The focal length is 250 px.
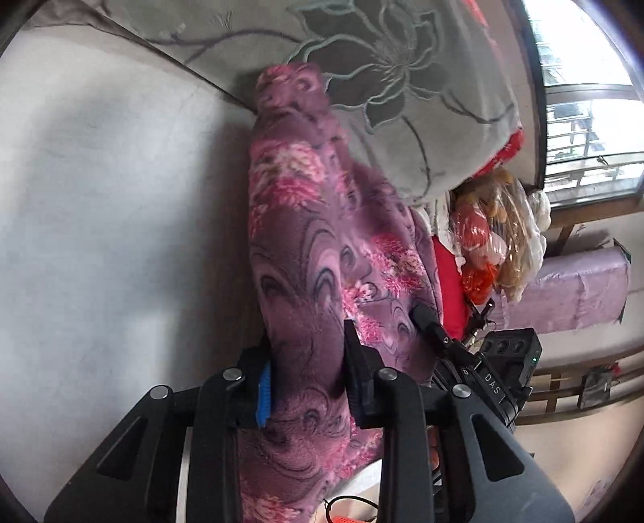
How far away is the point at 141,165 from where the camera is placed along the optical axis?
107 millimetres

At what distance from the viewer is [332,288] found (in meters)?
0.103

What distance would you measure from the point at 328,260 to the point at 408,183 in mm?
323

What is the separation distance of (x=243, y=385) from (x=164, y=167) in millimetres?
123

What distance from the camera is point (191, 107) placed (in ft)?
0.420

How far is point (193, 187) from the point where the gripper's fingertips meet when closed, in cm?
10.8

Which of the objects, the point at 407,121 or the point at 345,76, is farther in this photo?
the point at 407,121

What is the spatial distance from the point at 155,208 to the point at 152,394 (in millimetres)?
96

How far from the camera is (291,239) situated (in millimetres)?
102

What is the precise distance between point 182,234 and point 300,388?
0.335 ft

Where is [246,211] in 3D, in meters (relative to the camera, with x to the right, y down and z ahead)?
(-0.046, -0.035, 0.160)

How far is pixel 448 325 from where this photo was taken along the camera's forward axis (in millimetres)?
715

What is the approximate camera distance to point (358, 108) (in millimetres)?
234

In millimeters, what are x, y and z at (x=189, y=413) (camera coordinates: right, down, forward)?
(-41, 49, 62)

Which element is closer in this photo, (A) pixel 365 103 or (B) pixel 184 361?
(B) pixel 184 361

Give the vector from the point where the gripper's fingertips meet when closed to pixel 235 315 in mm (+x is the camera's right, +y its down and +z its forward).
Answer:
(-49, -2, 17)

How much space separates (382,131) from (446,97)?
0.337 feet

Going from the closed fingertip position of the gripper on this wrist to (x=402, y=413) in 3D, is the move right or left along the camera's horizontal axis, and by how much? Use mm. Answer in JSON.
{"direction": "right", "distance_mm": 25}

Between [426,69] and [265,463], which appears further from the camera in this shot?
[426,69]

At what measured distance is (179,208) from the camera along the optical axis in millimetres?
125

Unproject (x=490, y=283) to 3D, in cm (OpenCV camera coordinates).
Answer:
(64.7, 7.5, 75.4)

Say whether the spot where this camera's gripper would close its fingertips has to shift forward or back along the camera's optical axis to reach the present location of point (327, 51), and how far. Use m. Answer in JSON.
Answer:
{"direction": "forward", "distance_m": 0.041}

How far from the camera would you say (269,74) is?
141 millimetres

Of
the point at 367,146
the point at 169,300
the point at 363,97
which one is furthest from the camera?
the point at 367,146

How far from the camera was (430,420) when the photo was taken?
63 millimetres

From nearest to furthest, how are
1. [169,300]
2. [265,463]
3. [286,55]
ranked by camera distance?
[265,463]
[169,300]
[286,55]

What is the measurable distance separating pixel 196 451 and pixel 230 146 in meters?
0.170
